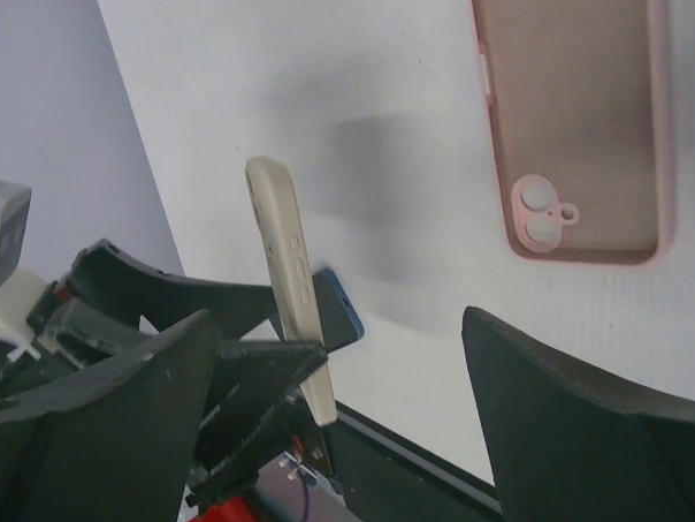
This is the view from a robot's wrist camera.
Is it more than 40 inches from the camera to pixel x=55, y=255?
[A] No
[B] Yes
A
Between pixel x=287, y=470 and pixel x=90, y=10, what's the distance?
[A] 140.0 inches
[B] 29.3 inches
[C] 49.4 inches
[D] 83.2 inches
B
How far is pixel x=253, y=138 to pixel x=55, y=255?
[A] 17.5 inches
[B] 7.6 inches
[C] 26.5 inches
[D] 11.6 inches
A
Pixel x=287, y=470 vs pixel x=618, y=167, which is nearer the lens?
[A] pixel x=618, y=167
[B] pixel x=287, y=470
A
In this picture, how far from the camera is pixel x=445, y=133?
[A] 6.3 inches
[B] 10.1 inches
B
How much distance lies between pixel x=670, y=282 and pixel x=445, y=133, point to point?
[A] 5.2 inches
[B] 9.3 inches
A
